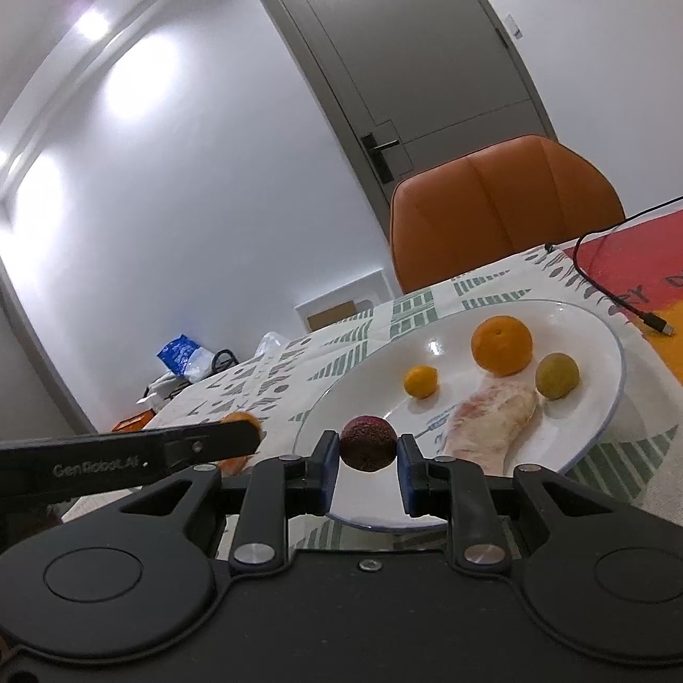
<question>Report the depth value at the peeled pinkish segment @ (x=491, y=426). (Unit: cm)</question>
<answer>approx. 20.4 cm</answer>
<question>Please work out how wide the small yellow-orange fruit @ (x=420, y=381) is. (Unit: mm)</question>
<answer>approx. 26 mm</answer>
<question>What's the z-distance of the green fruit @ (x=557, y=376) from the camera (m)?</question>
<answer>approx. 0.206 m</answer>
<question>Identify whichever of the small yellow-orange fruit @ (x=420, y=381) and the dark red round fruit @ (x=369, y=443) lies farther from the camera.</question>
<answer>the small yellow-orange fruit</answer>
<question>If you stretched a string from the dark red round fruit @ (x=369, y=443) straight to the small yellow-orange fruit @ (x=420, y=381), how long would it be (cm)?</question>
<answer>approx. 16.0 cm</answer>
